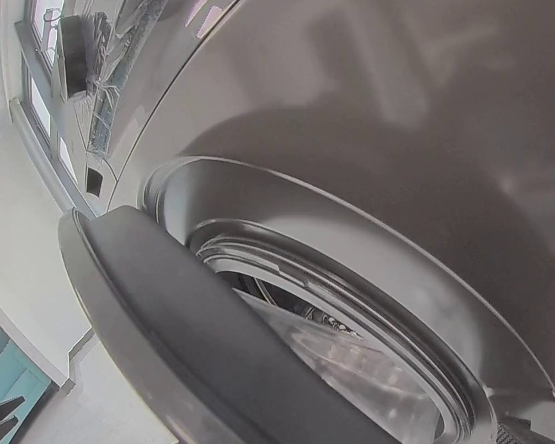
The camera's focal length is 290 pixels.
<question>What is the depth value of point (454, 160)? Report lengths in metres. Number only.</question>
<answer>0.062</answer>
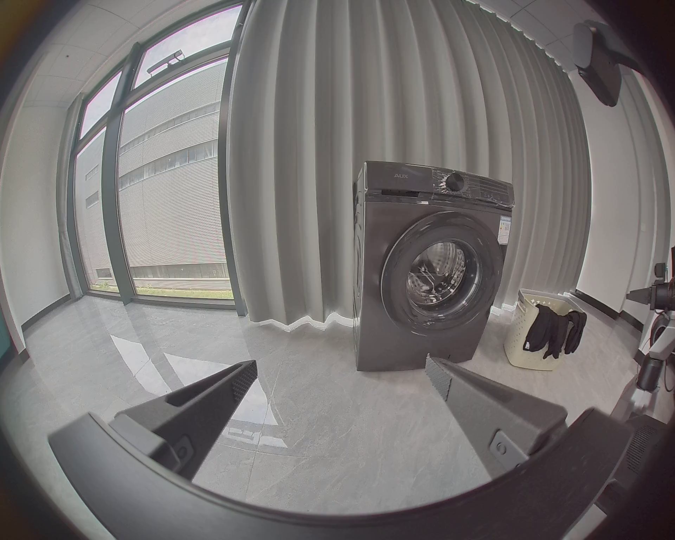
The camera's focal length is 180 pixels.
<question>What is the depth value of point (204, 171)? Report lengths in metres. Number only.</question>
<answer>1.013</answer>
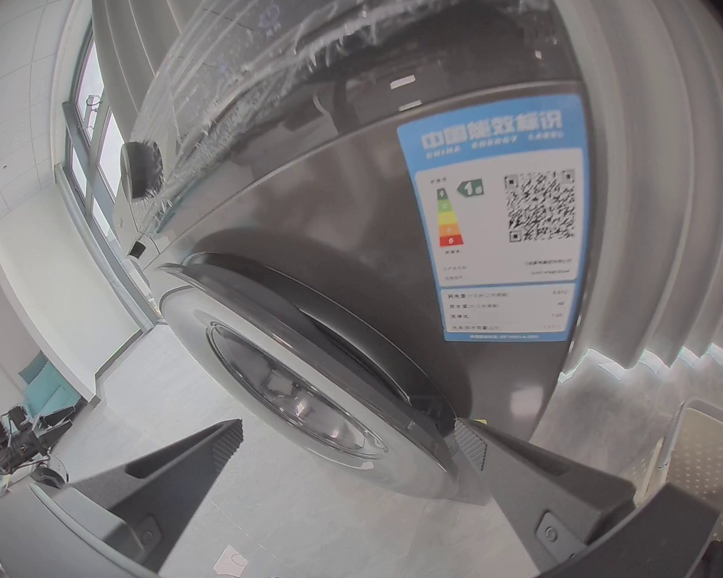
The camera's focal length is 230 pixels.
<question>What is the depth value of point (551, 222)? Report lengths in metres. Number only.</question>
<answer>0.071</answer>
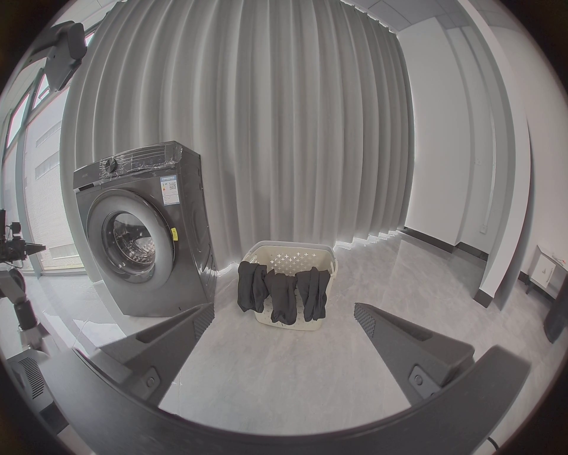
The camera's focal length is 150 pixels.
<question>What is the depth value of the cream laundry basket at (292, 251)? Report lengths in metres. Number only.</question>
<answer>0.776</answer>
